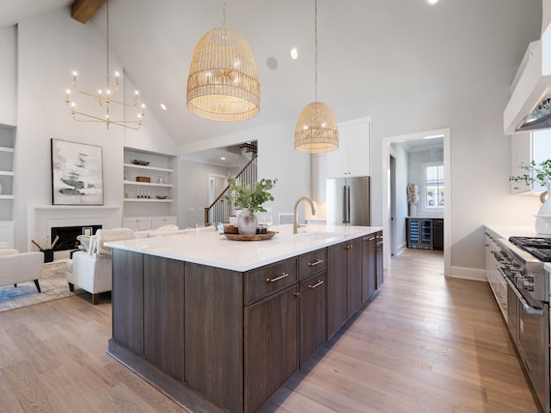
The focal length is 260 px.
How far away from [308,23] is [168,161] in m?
6.49

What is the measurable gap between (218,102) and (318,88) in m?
3.56

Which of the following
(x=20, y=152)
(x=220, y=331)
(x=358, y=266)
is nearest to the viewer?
(x=220, y=331)

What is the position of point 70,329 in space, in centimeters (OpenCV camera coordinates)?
(-206, 123, 257)

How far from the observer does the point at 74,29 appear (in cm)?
614

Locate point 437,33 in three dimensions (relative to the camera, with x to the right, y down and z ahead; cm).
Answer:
(232, -249, 388)

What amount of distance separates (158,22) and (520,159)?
6.80m

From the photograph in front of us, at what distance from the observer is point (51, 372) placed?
6.18ft

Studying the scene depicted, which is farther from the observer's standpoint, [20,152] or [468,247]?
[20,152]

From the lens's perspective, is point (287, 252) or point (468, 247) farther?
point (468, 247)

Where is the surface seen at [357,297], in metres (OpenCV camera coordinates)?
(0.87, 0.97, 2.84)

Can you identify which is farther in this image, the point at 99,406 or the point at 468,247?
the point at 468,247

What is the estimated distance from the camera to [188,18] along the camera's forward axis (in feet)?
16.7

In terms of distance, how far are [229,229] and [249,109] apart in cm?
110

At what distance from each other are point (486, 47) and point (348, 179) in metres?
2.80

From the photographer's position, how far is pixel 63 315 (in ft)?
9.52

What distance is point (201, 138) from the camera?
26.5 ft

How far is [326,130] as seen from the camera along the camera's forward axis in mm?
3006

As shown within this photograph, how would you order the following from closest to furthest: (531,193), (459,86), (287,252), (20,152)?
(287,252) → (531,193) → (459,86) → (20,152)

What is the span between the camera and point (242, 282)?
1324mm

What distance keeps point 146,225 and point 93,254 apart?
194 inches

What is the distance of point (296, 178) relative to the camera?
6.12 metres

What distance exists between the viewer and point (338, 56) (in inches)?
181
